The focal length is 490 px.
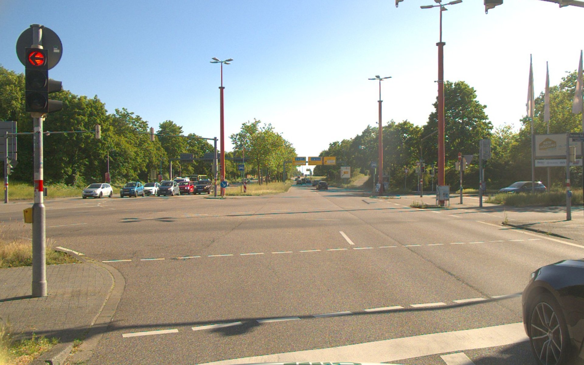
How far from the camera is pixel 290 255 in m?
10.7

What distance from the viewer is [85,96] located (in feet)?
216

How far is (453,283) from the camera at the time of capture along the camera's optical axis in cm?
761

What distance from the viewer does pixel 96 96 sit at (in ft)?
215

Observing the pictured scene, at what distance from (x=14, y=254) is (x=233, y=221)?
9845 millimetres

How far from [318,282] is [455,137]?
193 ft

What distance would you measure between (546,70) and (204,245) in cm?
3449

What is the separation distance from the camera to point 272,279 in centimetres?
794

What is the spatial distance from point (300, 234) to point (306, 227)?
1942 millimetres

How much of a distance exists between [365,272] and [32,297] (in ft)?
16.7

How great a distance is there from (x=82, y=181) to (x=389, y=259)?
67891mm

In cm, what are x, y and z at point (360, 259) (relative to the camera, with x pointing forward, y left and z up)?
(991, -129, -154)

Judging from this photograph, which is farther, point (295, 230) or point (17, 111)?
point (17, 111)

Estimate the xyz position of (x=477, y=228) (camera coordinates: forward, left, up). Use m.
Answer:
(16.31, -5.99, -1.57)

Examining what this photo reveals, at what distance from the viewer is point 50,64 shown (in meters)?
6.71

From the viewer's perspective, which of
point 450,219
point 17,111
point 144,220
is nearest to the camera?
point 144,220

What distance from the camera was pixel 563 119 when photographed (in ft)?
193

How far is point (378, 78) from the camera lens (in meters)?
54.6

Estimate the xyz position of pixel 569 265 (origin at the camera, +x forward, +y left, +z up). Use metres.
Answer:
(3.95, -2.20, -0.66)

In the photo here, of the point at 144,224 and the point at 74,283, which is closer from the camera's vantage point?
the point at 74,283

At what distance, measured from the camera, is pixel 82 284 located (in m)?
7.45

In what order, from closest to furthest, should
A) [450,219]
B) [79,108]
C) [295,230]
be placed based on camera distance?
[295,230]
[450,219]
[79,108]
